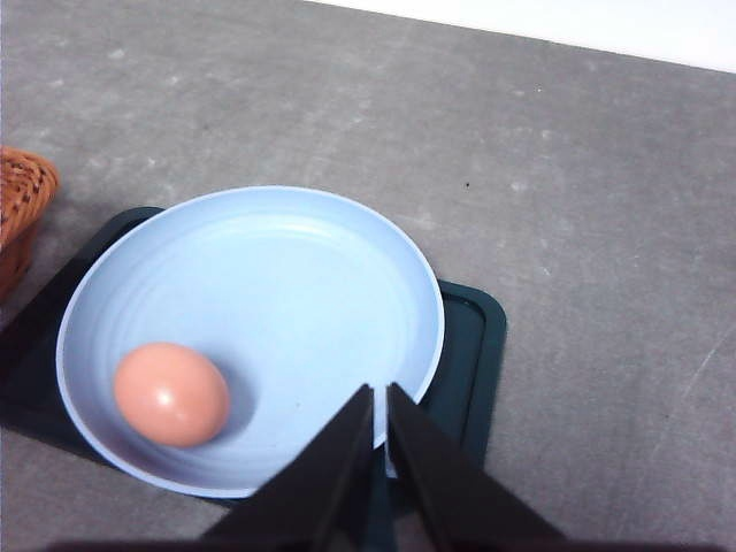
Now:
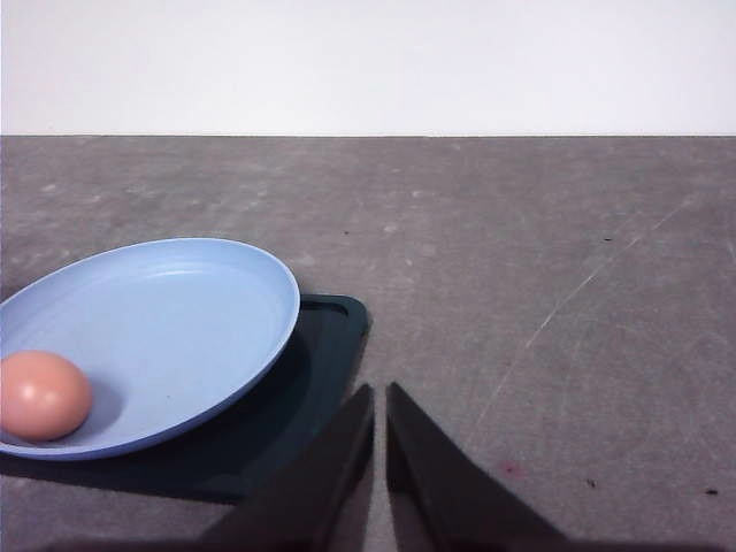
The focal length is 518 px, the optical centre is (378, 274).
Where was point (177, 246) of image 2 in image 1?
[292, 196]
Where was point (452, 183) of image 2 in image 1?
[588, 125]
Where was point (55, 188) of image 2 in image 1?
[124, 55]
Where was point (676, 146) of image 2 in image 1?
out of view
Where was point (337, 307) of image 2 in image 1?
[471, 305]
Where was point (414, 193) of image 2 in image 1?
[544, 134]
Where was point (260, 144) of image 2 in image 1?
[354, 22]
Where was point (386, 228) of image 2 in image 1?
[514, 185]
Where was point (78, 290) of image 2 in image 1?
[183, 237]
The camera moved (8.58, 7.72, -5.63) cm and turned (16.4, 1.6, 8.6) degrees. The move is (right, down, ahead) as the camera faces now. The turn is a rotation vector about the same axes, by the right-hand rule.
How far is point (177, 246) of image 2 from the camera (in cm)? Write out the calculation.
In image 1: (292, 196)
Lens distortion: small
Without the rotation = (292, 196) rotated by (-16.4, -1.6, -8.6) degrees = (277, 360)
Parallax in y = 360 - 246 = 114 px
Pixels from centre = 360 - 274 = 86 px
Depth = (focal length × move down - pixels from centre × move ahead) / parallax = (518 × 7.72 - 86 × (-5.63)) / 114 = (3998.96 - (-484.18)) / 114 = 4483.14 / 114 = 39.3 cm
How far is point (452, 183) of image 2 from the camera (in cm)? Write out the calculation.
In image 1: (588, 125)
Lens distortion: small
Without the rotation = (588, 125) rotated by (-16.4, -1.6, -8.6) degrees = (550, 251)
Parallax in x = 550 - 452 = 98 px
Pixels from centre = 550 - 378 = 172 px
Depth = (focal length × move right - pixels from centre × move ahead) / parallax = (518 × 8.58 - 172 × (-5.63)) / 98 = (4444.44 - (-968.36)) / 98 = 5412.8 / 98 = 55.2 cm
